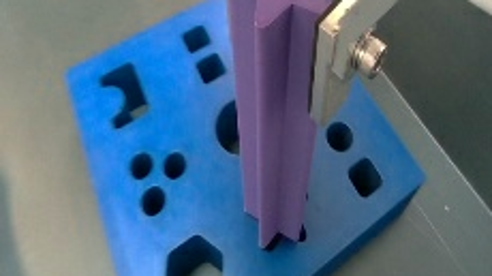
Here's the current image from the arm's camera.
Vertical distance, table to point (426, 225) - 0.000 m
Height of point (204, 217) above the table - 0.049 m
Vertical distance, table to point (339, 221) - 0.048 m
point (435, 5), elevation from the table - 0.079 m
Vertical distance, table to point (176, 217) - 0.049 m
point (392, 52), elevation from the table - 0.021 m
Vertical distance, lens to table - 0.283 m
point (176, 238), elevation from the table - 0.049 m
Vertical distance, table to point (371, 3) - 0.214 m
